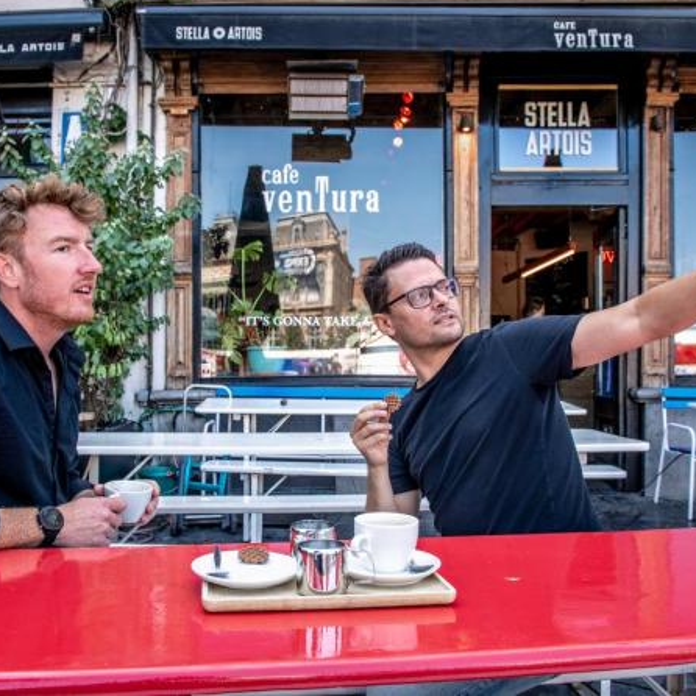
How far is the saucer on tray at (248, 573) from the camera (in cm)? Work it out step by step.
Edge pixels: (191, 567), (298, 573)
Actual span ≈ 20.4 cm
Apparent span = √((298 − 191)² + (573 − 567)²) = 107 px
Focal length ≈ 700 px
Depth = focal length × actual span ÷ apparent span = 700 × 20.4 ÷ 107 = 133.5 cm
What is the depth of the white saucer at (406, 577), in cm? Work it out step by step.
Edge pixels: (345, 571), (441, 567)
Actual span ≈ 17.8 cm
Apparent span = √((441 − 345)² + (571 − 567)²) = 96 px
Depth = focal length × actual span ÷ apparent span = 700 × 17.8 ÷ 96 = 129.8 cm
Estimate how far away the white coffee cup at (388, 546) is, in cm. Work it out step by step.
Edge pixels: (350, 543), (417, 543)
Actual span ≈ 12.8 cm
Apparent span = 417 − 350 = 67 px
Depth = focal length × actual span ÷ apparent span = 700 × 12.8 ÷ 67 = 133.7 cm
